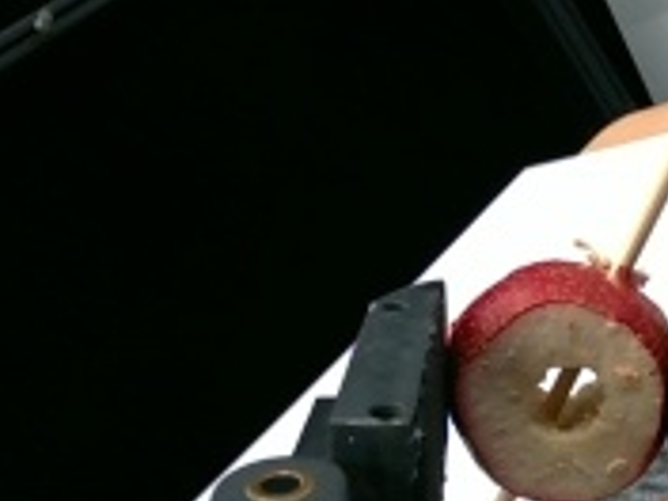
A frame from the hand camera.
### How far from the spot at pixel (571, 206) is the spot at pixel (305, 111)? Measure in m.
From the spot at pixel (305, 111) to the spot at pixel (571, 206) it is 0.97 m.

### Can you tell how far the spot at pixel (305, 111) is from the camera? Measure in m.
The distance between the lens and the spot at pixel (305, 111) is 1.43 m.

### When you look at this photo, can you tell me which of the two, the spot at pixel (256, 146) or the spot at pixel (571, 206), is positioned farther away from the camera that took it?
Comparing the spot at pixel (256, 146) with the spot at pixel (571, 206), the object at greater depth is the spot at pixel (256, 146).

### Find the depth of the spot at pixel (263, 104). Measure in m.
The scene depth at the spot at pixel (263, 104) is 1.40 m.

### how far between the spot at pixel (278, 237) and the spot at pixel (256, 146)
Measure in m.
Taking depth into account, the spot at pixel (278, 237) and the spot at pixel (256, 146) are 0.15 m apart.

